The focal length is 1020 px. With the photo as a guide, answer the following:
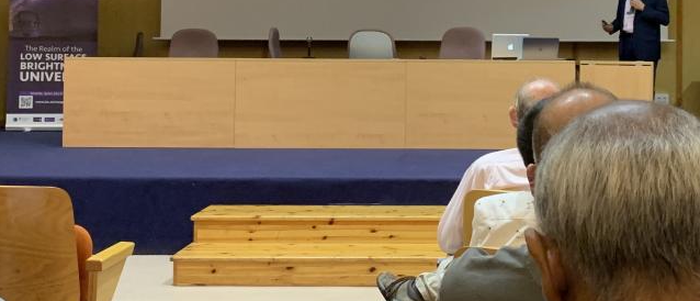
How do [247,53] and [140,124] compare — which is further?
[247,53]

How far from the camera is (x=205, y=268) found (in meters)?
4.43

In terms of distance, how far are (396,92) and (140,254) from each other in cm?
225

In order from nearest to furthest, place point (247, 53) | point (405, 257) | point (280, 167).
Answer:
point (405, 257) < point (280, 167) < point (247, 53)

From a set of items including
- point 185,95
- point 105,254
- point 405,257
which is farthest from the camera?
point 185,95

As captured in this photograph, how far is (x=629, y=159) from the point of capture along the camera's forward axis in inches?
28.3

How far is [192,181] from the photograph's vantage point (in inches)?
201

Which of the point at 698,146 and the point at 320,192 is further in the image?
the point at 320,192

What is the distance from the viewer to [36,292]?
9.36 feet

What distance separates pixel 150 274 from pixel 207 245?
273 millimetres

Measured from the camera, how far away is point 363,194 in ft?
16.6

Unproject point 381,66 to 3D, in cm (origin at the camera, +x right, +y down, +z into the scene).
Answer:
(21, -55, 669)

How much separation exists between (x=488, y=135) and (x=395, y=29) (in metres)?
3.06

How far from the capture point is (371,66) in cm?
668

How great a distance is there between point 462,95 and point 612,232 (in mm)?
5953

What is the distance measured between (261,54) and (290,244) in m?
5.35

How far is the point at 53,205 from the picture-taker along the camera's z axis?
2841mm

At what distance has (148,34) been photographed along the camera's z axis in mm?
10206

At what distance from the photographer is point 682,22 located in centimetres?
956

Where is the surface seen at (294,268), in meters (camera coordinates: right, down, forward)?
(-0.23, 0.50, 4.42)

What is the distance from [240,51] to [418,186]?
202 inches

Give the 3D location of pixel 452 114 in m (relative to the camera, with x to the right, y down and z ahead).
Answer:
(0.67, -0.23, 6.64)

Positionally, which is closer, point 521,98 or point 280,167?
point 521,98
